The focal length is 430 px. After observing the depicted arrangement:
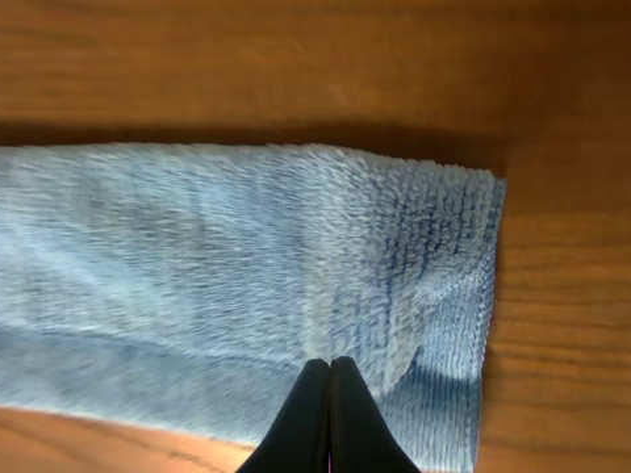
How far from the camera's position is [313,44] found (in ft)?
0.458

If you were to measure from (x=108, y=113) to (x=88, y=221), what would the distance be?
4.2cm

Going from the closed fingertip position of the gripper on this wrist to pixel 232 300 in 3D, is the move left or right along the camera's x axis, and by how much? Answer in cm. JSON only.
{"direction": "left", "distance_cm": 3.2}

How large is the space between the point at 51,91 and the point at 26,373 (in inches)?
4.64

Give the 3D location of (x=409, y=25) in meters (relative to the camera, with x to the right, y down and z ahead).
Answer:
(0.029, -0.066, 0.132)

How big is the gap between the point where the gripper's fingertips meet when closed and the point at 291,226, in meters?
0.060

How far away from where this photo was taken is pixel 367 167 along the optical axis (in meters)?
0.132

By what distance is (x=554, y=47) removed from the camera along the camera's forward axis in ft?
0.405

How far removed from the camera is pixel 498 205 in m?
0.131

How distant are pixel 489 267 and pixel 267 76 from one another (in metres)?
0.097

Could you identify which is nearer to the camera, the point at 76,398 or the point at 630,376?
the point at 630,376

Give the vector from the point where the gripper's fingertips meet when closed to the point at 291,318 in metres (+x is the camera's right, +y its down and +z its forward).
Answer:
(-0.010, -0.005, 0.056)

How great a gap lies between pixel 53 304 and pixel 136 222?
0.061 meters

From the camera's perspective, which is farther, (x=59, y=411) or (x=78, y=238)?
(x=59, y=411)

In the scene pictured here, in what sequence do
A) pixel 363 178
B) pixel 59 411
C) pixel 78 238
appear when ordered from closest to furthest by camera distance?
pixel 363 178 → pixel 78 238 → pixel 59 411

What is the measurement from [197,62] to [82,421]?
168 mm

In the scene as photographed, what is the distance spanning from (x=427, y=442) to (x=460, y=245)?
73 millimetres

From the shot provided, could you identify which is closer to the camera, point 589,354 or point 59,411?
point 589,354

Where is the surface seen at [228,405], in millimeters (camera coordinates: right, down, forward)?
(-33, 64, 163)

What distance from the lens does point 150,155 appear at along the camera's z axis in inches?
5.89

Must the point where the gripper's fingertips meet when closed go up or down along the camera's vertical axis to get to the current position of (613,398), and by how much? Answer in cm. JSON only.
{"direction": "down", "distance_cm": 2.0}

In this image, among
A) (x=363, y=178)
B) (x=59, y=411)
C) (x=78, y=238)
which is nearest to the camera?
(x=363, y=178)

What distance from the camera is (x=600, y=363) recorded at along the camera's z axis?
13.9cm

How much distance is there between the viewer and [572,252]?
13.4 centimetres

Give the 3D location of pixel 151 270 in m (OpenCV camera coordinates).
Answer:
(-0.060, 0.012, 0.159)

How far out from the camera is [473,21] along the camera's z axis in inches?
5.01

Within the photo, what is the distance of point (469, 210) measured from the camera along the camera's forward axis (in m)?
0.131
